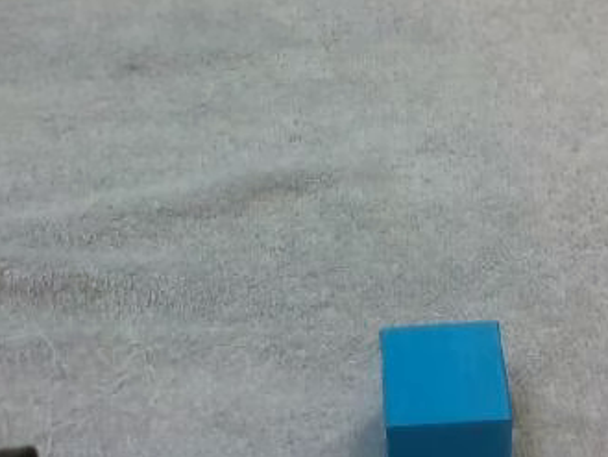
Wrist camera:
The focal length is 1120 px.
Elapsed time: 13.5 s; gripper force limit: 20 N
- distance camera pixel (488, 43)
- As far as I can tell, pixel (488, 43) is 0.518m from the camera.
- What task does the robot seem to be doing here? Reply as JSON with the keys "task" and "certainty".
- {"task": "possibly approaching a block to pick it up", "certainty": "low"}
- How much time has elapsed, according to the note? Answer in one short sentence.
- The elapsed time is 13.5 s.
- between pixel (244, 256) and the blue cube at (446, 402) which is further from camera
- In terms of distance to the camera, between pixel (244, 256) and the blue cube at (446, 402) the larger belongs to pixel (244, 256).
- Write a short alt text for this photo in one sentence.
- A blue block sits on a wrinkled grey surface, near the bottom right of the view.
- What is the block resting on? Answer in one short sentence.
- The block is resting on a grey, fabric-like surface.
